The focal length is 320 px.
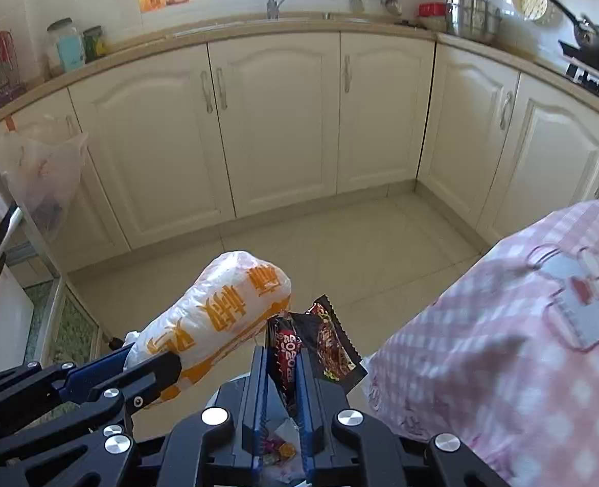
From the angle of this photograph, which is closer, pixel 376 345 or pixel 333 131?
pixel 376 345

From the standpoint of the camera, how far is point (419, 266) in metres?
1.118

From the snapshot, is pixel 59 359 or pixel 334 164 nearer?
pixel 59 359

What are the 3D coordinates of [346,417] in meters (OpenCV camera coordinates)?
(0.013, 0.044, 0.071)

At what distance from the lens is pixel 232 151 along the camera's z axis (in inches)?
40.16

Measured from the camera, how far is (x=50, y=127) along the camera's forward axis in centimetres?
67.5

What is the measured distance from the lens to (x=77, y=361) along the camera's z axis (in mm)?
613

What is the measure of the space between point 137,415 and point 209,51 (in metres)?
1.061

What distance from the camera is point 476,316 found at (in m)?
0.206

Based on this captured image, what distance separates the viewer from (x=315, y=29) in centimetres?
83.6

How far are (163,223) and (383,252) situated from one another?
82.8cm

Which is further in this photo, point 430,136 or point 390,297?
point 430,136

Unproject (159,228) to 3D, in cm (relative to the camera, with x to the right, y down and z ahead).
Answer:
(-51.9, -6.4, 109.6)

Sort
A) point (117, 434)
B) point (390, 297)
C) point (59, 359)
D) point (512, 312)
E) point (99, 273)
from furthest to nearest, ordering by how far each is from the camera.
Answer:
point (99, 273), point (390, 297), point (59, 359), point (512, 312), point (117, 434)

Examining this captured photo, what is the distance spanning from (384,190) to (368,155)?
0.230 meters

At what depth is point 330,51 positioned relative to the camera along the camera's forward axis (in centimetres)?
90.2

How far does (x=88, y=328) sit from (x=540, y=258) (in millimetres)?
962

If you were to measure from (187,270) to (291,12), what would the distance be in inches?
49.74

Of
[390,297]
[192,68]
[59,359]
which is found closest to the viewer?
[59,359]

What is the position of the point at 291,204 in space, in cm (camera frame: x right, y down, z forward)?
(-3.1, -15.8, 126.5)

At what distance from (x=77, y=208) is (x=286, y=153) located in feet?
2.526

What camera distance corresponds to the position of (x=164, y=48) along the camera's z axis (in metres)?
0.713

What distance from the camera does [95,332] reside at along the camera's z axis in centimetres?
75.5
